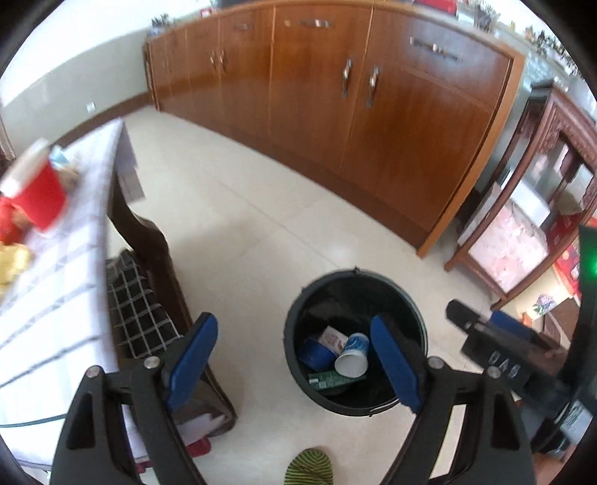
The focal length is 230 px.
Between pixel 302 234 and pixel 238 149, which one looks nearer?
pixel 302 234

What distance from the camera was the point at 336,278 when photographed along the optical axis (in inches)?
14.99

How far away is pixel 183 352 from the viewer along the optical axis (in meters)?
0.077

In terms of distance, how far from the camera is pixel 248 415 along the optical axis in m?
0.421

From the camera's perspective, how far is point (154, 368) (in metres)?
0.065

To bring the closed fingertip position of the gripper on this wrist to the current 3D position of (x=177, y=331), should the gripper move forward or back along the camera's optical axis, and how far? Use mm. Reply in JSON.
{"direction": "forward", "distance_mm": 290}

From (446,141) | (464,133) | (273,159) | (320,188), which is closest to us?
(464,133)

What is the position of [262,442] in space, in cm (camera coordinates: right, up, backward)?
(-6.5, -42.6, -38.3)

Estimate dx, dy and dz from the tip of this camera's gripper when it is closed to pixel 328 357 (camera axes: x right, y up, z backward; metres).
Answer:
(0.081, -0.192, -0.330)

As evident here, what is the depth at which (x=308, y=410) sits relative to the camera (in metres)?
0.438

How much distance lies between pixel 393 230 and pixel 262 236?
1.553 ft

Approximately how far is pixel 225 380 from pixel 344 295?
344mm

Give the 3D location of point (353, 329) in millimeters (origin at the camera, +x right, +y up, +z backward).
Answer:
(150, -184, -518)

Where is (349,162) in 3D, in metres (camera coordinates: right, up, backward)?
(0.202, 0.320, -0.735)

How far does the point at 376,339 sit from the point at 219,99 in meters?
1.297

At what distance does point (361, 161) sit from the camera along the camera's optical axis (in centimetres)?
69.6

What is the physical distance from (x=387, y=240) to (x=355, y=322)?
39.6 centimetres

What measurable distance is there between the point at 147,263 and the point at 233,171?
60.0 centimetres

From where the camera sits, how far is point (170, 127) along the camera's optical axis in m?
1.319

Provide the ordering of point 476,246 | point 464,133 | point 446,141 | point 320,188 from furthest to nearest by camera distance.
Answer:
point 320,188, point 476,246, point 446,141, point 464,133

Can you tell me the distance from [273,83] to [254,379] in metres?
0.988

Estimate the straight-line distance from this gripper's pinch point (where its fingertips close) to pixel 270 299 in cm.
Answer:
48.9

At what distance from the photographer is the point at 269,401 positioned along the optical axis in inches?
17.60

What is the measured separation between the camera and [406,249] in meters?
0.754

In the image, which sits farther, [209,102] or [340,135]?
[209,102]

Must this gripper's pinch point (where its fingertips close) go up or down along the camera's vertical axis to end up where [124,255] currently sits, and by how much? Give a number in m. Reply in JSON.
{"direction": "up", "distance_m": 0.031}
